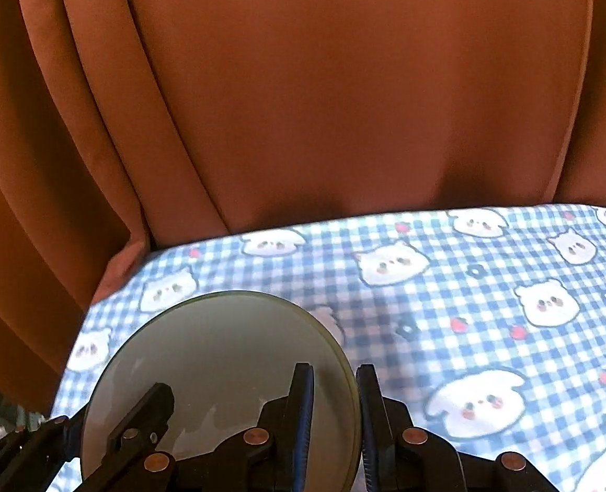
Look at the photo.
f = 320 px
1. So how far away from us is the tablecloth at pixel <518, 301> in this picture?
Maybe 349 mm.
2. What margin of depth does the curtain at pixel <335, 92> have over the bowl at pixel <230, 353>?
248 mm.
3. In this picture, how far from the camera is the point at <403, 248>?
Roughly 455 mm.
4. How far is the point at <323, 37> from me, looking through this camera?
Its depth is about 329 mm.
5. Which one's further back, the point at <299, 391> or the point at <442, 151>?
The point at <442, 151> lies farther out.
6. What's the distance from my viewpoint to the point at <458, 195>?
Around 497 mm.
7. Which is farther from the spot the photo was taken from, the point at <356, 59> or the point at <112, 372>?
The point at <356, 59>, I'd say.
